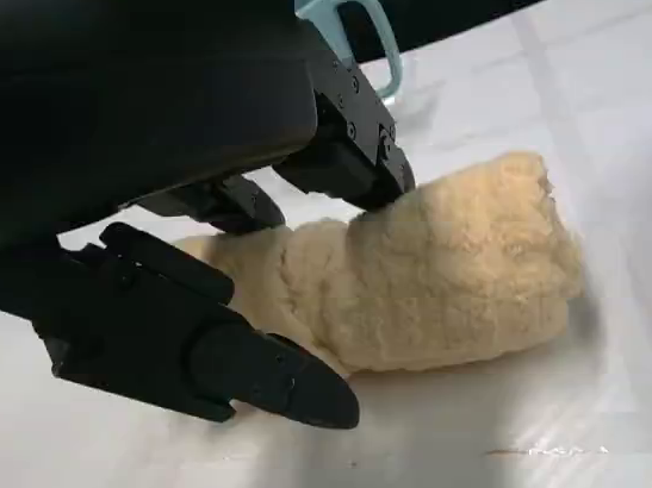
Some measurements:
how far is the towel at (438, 273) from point (478, 432) in real life
In mm, please. A rough figure will do. Answer in a sentence.
They're about 57 millimetres apart.
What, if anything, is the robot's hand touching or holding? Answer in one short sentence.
Its black fingers are on a soft, yellowish rolled-up towel.
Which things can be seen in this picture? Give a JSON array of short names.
["black robotic hand", "rolled yellowish towel", "light blue plastic object with a loop shape"]
I want to know how far point (592, 480) is from the camera. In mm, please. A rough figure will do. Tell me briefly.
Maybe 126 millimetres.
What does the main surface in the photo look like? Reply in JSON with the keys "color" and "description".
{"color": "white", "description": "a pale, mostly flat surface with faint lines and a few small marks"}
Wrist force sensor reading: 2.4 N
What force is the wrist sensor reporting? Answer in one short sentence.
The wrist force sensor is reporting 2.4 N.
300 millimetres — is the towel at (438, 273) closer than that to the camera? (yes/no)
Yes.
